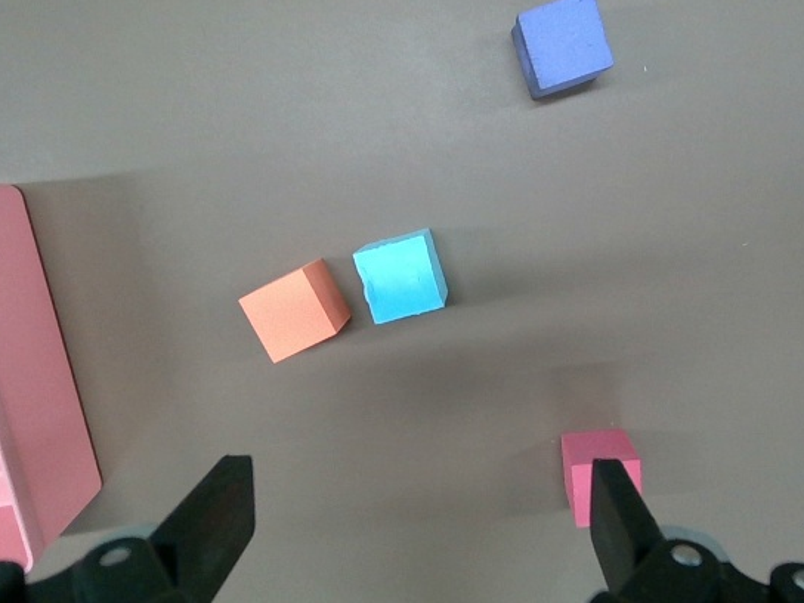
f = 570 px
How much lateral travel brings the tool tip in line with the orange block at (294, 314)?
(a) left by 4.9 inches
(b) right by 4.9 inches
(a) left by 4.9 inches
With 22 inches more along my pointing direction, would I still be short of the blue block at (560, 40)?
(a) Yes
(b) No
(b) No
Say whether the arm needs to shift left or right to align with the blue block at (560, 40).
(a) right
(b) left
(a) right
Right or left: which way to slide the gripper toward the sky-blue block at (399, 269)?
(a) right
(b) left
(b) left
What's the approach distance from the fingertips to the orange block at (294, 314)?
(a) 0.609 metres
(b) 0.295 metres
(b) 0.295 metres
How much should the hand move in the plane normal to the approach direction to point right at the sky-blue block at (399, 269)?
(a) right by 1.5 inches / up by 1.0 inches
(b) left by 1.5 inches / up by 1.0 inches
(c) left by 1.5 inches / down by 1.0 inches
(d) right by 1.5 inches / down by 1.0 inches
(b) left by 1.5 inches / up by 1.0 inches
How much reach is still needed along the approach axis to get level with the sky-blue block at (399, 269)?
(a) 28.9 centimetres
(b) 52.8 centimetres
(a) 28.9 centimetres
